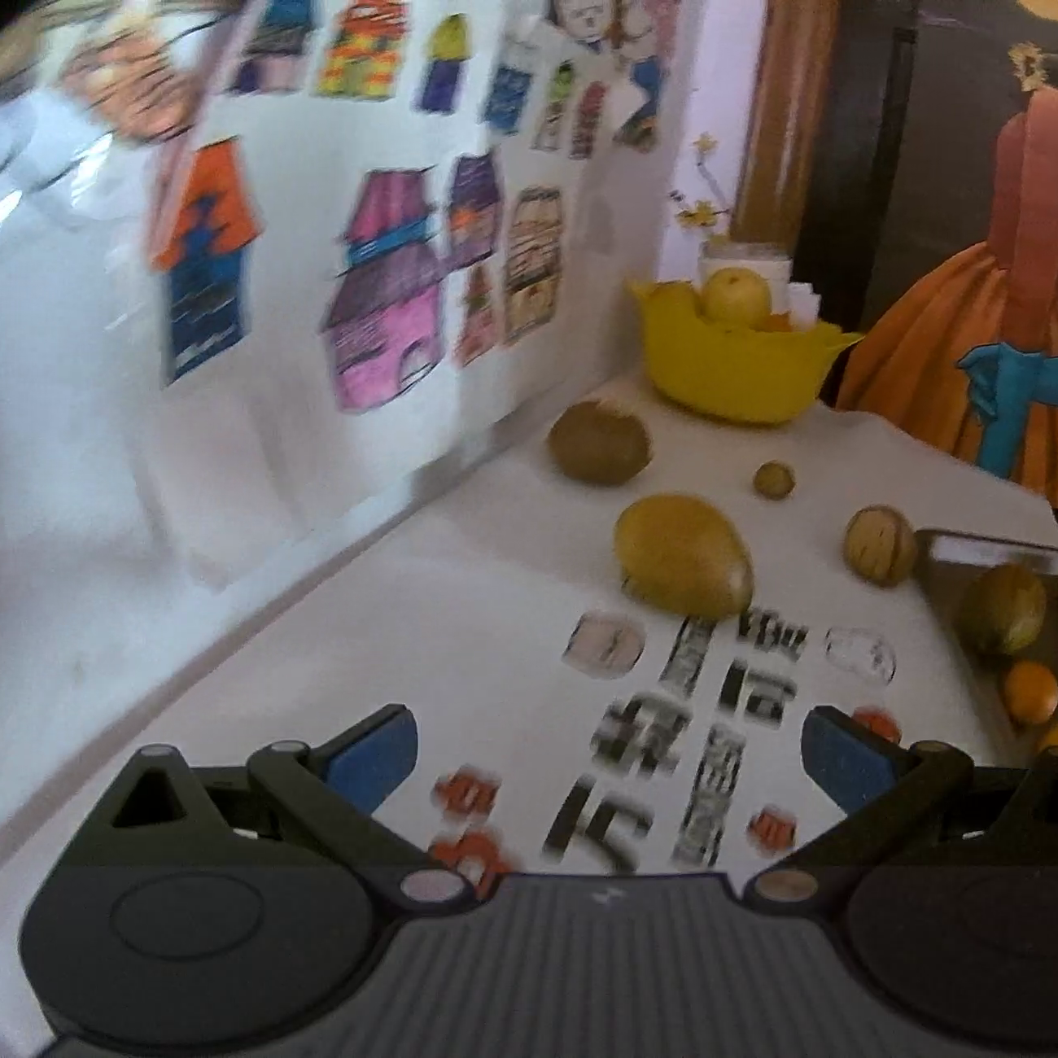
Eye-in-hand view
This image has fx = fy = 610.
Between the yellow oval fruit @ x=683, y=556 and the yellow bowl, the one closer to the camera is the yellow oval fruit.
The true width of the yellow oval fruit @ x=683, y=556 is 6.5 centimetres.
In this image, the depth of the sticker @ x=384, y=313 is roughly 24.5 centimetres.
